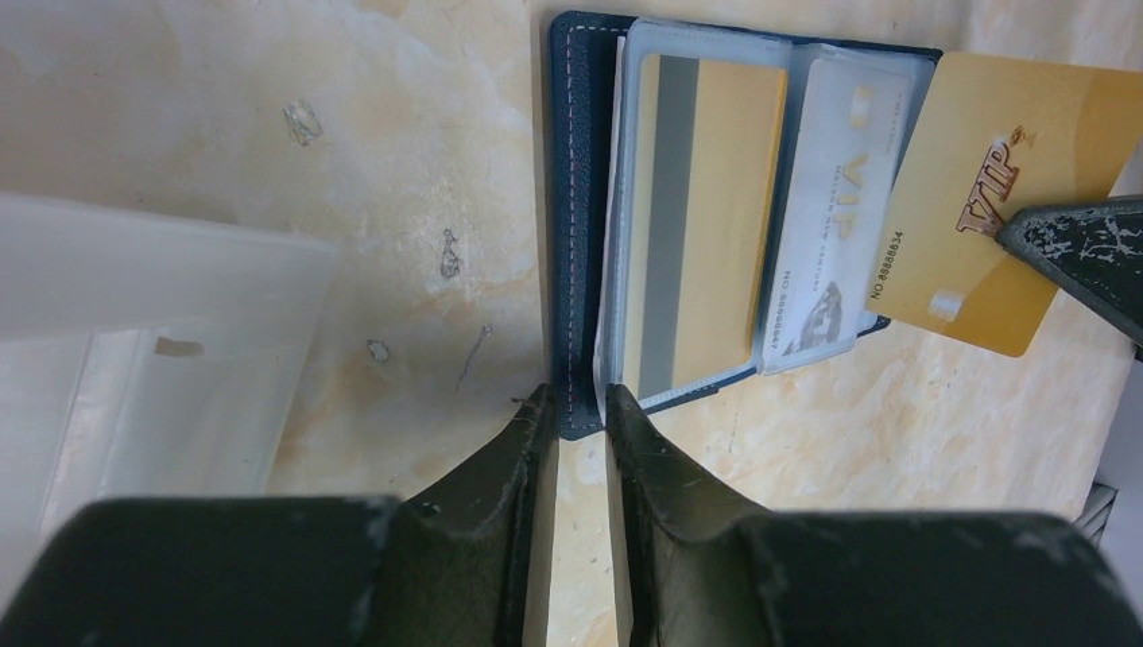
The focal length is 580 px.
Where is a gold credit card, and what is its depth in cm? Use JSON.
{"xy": [1030, 127], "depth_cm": 16.7}
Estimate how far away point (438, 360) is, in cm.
13.3
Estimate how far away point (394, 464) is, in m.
0.134
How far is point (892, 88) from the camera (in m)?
0.175
